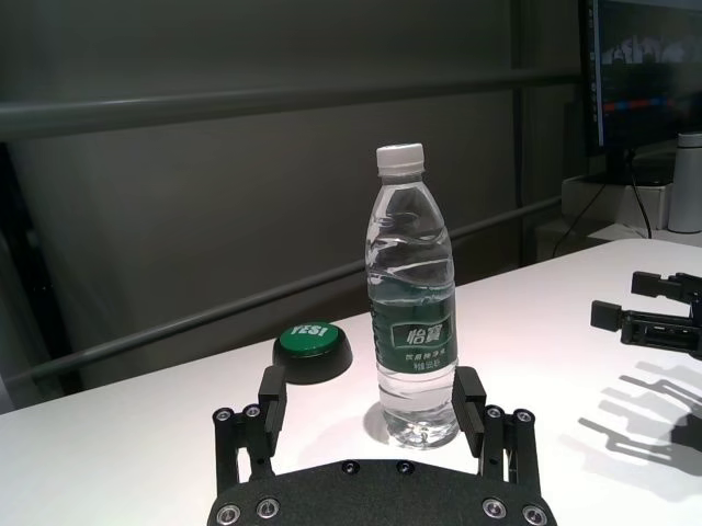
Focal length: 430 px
How much distance lies between the spot at pixel (436, 240) and the spot at pixel (399, 95), point to point (cm)? Roughly is fine.
66 centimeters
Who's farther from the camera here, the spot at pixel (223, 465) or the spot at pixel (64, 414)?
the spot at pixel (64, 414)
Work out how far the spot at pixel (436, 240) is from the camera's viewpoint. (in cm) Roughly is fine.
30 centimeters
between the spot at pixel (47, 381) and the spot at pixel (669, 170) which is further from camera
the spot at pixel (669, 170)
Identify whichever of the spot at pixel (314, 239) and the spot at pixel (399, 95) lies farther from the camera.
the spot at pixel (314, 239)
